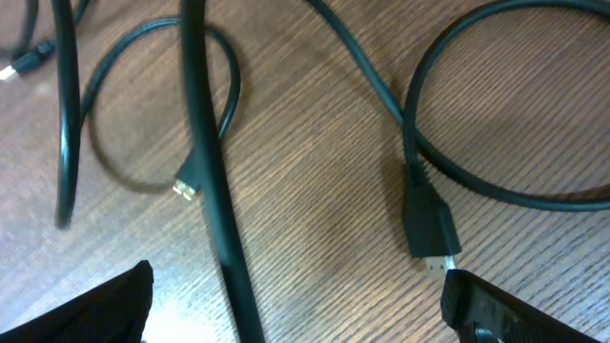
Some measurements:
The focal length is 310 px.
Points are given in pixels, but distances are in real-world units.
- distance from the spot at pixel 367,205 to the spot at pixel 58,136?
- 19.8 cm.
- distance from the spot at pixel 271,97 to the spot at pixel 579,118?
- 14.6 cm.
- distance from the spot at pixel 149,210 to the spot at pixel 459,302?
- 15.9 cm.
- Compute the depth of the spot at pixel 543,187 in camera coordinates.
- 13.6 cm.
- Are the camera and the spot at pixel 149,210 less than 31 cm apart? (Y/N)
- Y.
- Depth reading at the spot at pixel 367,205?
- 15.0 cm.
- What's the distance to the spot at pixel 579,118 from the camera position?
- 13.7 cm.
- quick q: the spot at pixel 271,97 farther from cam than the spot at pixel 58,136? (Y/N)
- N.
